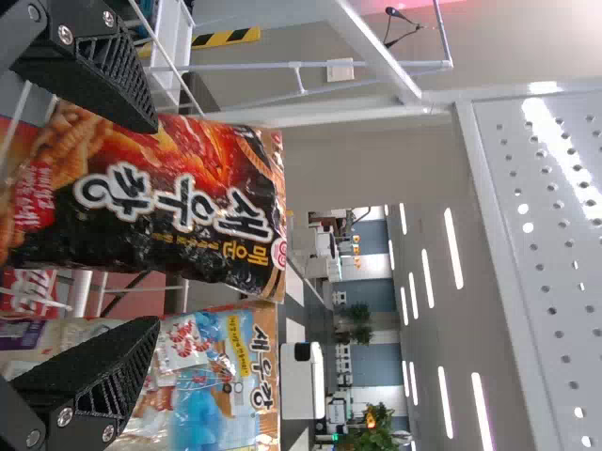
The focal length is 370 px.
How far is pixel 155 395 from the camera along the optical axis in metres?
0.208

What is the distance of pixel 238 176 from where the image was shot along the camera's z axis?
29.8 cm

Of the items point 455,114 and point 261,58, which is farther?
point 261,58

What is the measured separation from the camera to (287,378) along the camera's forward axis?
11.466 feet

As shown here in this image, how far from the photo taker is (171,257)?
0.256 m

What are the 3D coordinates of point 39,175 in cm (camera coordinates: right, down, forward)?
(-17.7, -3.2, 24.4)

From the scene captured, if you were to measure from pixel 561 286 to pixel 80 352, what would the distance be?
0.288m

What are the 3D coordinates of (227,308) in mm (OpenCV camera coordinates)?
(-57, 62, 269)

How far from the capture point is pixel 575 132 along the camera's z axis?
0.307 meters

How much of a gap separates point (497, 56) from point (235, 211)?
1.639 m

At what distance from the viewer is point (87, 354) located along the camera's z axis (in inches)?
4.60

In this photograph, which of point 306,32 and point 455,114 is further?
point 306,32

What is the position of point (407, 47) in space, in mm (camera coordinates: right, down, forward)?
(445, -766, 1597)

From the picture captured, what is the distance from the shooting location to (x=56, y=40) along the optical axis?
0.338 ft

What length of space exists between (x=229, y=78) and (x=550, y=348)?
173.2 cm

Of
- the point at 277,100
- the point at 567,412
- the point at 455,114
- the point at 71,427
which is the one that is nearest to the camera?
the point at 71,427

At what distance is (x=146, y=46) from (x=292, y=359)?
2839mm

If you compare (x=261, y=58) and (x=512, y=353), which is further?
(x=261, y=58)

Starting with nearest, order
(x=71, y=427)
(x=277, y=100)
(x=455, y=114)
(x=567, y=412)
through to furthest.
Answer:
(x=71, y=427) → (x=567, y=412) → (x=455, y=114) → (x=277, y=100)

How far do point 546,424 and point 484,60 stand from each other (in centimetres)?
163.0

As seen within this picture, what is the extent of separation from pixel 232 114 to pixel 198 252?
0.165 metres

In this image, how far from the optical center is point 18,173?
243 millimetres

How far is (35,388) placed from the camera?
9.5cm
